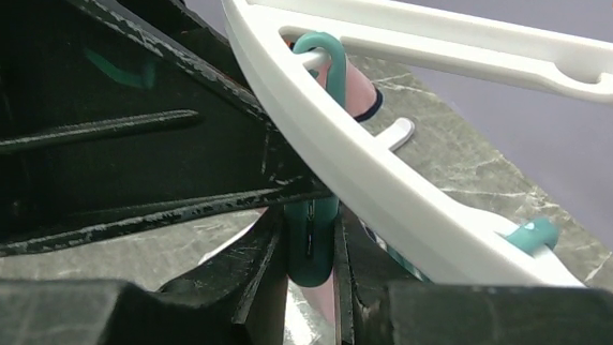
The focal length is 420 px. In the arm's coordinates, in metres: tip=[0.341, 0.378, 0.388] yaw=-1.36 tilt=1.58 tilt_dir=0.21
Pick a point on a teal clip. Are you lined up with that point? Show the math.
Teal clip: at (310, 218)
Going straight down, the gripper lands at: (311, 208)
Error right in the picture ≈ 0.000 m
Error up in the picture ≈ -0.018 m
Picture right, in the arm's axes = (cos(yaw), sin(yaw)) = (cos(-1.36), sin(-1.36)) = (0.209, -0.978)
Picture up, in the arm's axes = (-sin(yaw), cos(yaw)) = (0.978, 0.209)
Move = error right × picture right + error up × picture up = 0.000 × (0.209, -0.978) + (-0.018) × (0.978, 0.209) = (-0.018, -0.004) m
New position = tip + move = (0.341, 0.378) + (-0.018, -0.004) = (0.323, 0.374) m
Distance to move = √((-0.018)² + (-0.004)²) = 0.018 m
Lined up (within 0.02 m)? 0.018 < 0.02, so yes
